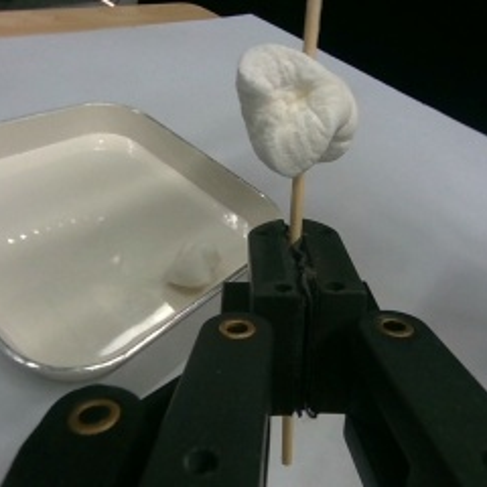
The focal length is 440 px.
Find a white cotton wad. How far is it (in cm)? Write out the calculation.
Position in the image: (299, 110)
Edges: (272, 44), (319, 161)
Size in pixels = √((319 - 272)² + (161 - 44)²) = 126 px
Physical size ≈ 2.9 cm
Distance = focal length × physical size / size in pixels = 440 × 2.9 / 126 = 10.1 cm
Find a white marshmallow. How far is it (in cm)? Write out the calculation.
Position in the image: (189, 274)
Edges: (174, 255), (214, 275)
Size in pixels = √((214 - 174)² + (275 - 255)²) = 45 px
Physical size ≈ 2.2 cm
Distance = focal length × physical size / size in pixels = 440 × 2.2 / 45 = 21.5 cm
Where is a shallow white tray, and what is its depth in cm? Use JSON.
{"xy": [49, 205], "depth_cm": 22.1}
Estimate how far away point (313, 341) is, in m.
0.080
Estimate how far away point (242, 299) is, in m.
0.089
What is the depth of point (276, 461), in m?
0.161
